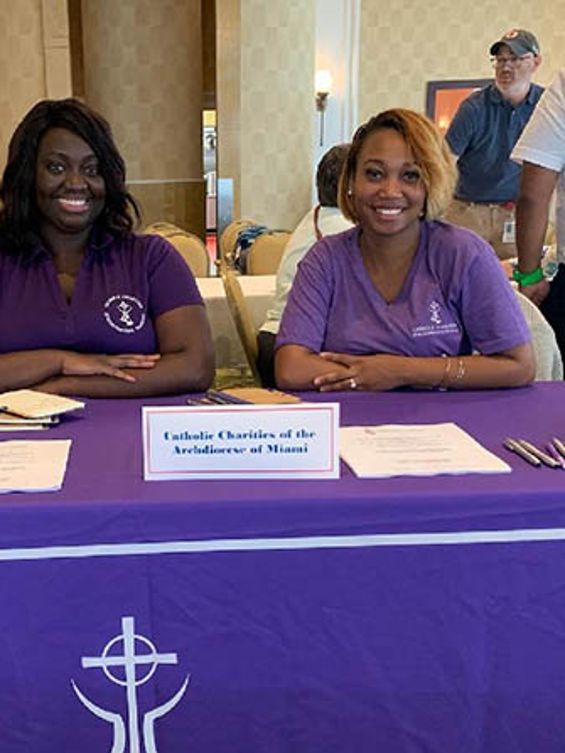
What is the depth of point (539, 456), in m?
1.293
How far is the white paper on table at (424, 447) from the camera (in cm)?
134.3
